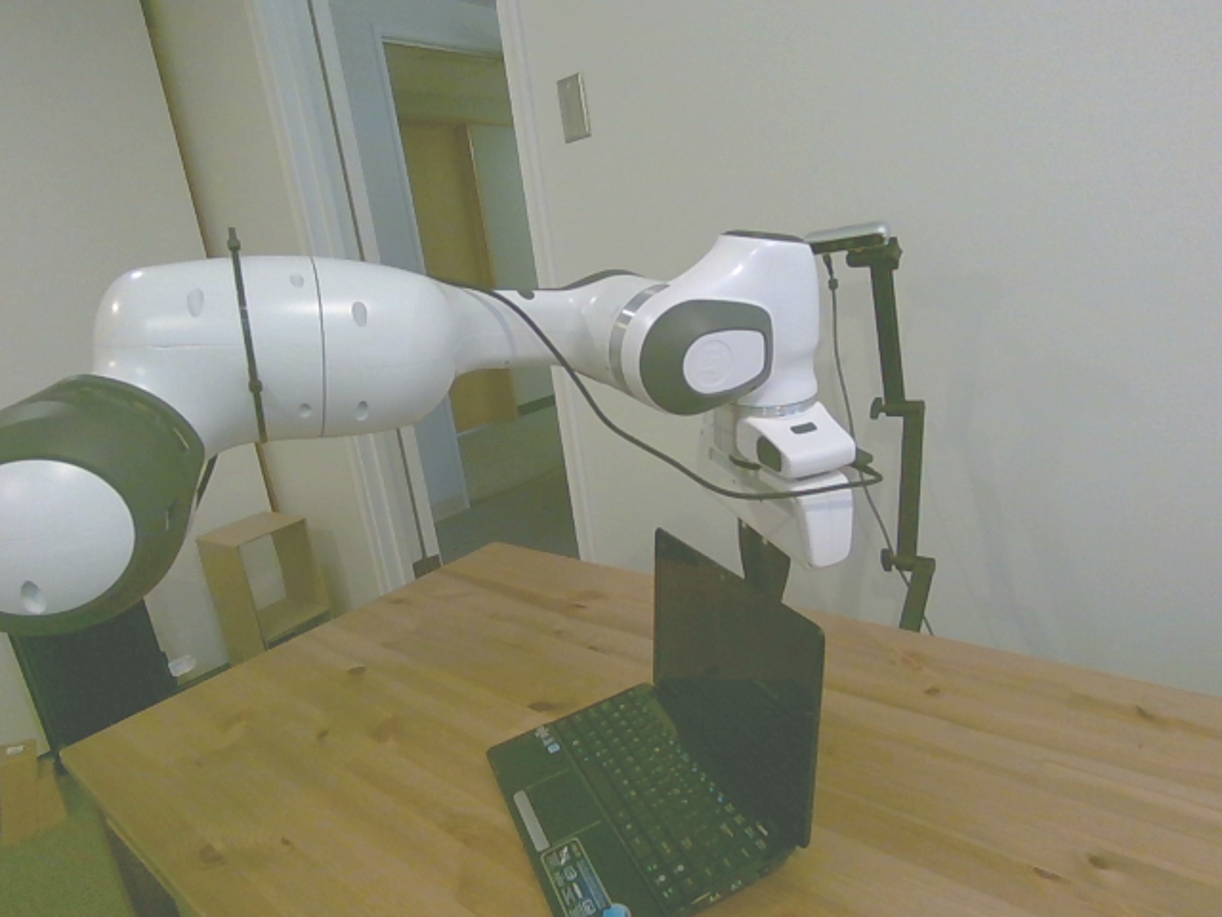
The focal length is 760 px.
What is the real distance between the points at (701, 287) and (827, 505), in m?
0.190
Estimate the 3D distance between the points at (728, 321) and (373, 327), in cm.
24.1
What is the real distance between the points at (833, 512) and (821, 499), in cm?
1.5
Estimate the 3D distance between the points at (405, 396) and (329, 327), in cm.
5.6
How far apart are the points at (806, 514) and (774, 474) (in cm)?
4.3
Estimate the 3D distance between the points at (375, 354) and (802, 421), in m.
0.336
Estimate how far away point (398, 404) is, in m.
0.439
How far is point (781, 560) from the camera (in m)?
0.668
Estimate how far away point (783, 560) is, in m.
0.669
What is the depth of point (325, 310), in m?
0.416
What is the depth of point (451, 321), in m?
0.465
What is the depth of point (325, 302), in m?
0.415
